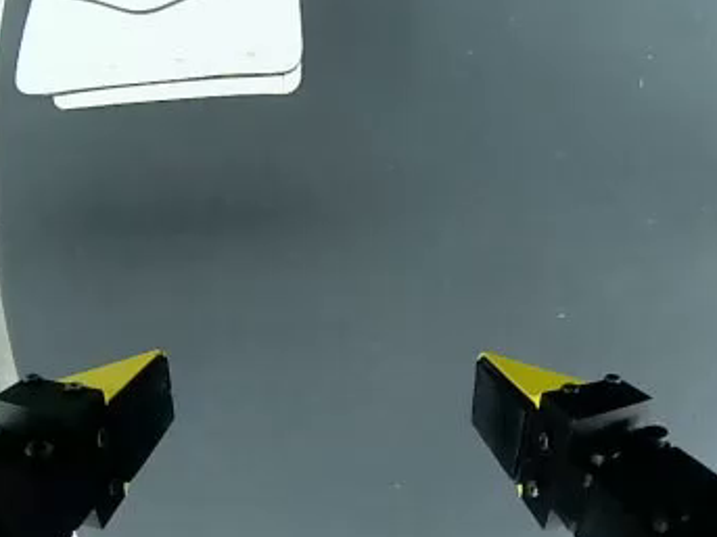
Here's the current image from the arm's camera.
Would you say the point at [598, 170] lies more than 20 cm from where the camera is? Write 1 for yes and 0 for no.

1

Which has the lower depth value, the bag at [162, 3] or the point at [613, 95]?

It's the bag at [162, 3].

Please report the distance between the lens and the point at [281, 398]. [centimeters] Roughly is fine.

Maybe 34 cm.

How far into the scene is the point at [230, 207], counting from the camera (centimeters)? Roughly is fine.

Estimated at 31 cm.

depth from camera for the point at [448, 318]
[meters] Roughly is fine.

The point at [448, 318] sits about 0.34 m away.

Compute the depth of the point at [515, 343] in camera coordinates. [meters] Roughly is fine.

The depth is 0.35 m.

